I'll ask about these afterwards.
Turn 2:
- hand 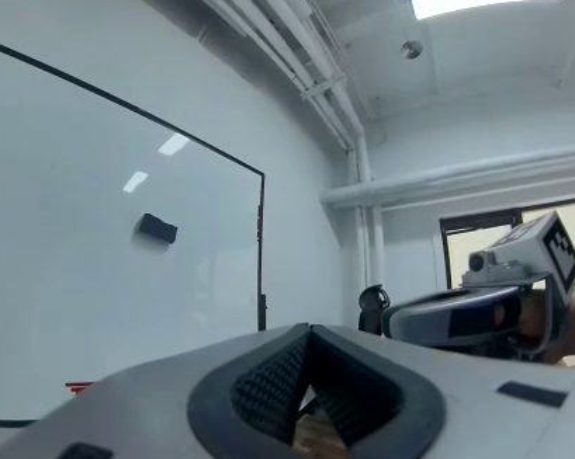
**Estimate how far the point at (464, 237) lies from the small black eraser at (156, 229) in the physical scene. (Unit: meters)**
2.66 meters.

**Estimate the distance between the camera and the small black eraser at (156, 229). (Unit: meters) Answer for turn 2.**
0.60 meters.

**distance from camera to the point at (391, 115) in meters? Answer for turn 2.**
2.24 meters.

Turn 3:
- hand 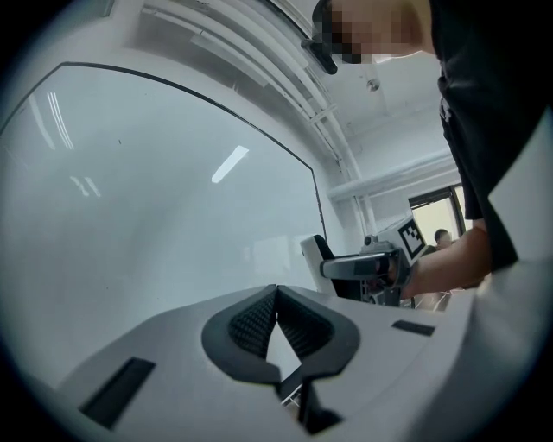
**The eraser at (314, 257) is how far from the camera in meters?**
0.17 meters.

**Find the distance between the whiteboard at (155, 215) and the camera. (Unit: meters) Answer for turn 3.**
0.18 meters.

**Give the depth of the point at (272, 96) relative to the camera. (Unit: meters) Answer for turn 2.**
1.73 meters.

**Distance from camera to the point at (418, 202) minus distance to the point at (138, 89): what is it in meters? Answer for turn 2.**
1.26 meters.

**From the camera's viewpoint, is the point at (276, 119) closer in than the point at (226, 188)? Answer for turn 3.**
No.

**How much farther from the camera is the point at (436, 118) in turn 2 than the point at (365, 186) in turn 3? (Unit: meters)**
0.32 meters.

